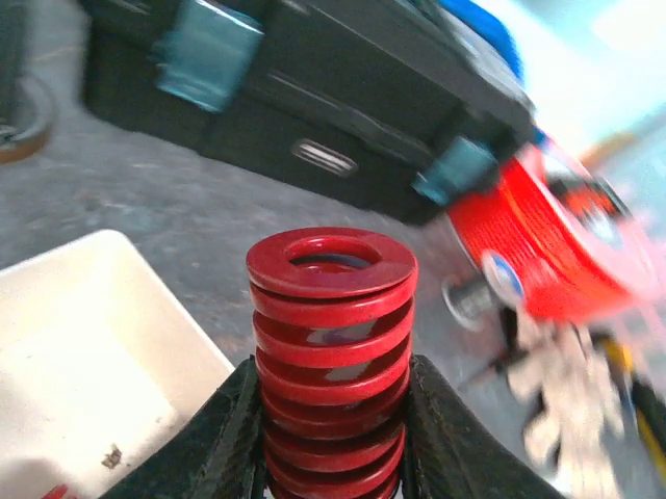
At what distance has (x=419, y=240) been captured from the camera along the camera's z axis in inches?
20.06

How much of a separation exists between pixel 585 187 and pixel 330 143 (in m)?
0.394

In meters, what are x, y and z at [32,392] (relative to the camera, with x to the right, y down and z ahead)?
(-0.161, 0.073, 0.210)

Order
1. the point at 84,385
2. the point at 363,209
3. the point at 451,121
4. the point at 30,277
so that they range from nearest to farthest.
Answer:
the point at 30,277 < the point at 84,385 < the point at 451,121 < the point at 363,209

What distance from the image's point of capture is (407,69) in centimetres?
32.3

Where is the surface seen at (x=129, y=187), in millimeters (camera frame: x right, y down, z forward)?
(-164, -52, 315)

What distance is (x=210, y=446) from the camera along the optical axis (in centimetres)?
6.0

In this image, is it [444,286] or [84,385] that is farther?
[444,286]

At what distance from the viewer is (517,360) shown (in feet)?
1.554

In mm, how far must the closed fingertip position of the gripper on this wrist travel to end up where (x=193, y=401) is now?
166

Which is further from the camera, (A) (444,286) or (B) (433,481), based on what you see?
(A) (444,286)

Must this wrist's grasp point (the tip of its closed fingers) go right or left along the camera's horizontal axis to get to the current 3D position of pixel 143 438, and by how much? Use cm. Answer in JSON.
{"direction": "left", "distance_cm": 11.1}

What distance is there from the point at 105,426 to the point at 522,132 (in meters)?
0.420

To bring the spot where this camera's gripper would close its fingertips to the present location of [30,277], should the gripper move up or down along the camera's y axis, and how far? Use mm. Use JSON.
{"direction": "up", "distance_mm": 23}

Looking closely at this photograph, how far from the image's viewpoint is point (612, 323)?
71.5 cm

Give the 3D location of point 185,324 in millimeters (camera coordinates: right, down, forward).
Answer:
(-80, 37, 210)

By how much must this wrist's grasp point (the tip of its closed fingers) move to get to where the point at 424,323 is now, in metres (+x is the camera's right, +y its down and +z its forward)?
(0.087, 0.039, 0.329)

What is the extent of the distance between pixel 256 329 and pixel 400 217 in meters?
0.430

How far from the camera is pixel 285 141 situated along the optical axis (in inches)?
14.39

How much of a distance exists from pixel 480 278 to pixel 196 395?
32.9 centimetres

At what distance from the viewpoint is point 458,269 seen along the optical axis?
52.4 centimetres

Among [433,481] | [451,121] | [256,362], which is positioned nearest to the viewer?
[433,481]

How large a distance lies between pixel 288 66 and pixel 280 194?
0.447ft

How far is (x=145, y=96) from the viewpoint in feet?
1.005

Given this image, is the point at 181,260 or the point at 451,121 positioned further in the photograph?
the point at 451,121

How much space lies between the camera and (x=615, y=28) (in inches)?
21.74
